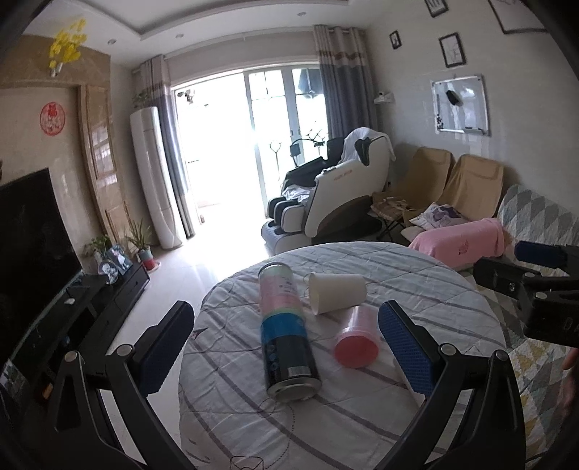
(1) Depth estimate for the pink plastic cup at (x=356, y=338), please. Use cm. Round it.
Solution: 24 centimeters
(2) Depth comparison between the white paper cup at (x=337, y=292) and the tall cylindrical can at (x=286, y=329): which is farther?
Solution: The white paper cup
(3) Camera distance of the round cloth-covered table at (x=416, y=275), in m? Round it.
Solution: 0.39 meters
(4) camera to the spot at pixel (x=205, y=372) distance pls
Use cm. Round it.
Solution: 26 centimeters
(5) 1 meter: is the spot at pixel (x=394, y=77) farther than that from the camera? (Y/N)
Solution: Y
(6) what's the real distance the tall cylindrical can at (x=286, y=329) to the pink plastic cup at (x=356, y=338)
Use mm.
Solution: 88 millimeters
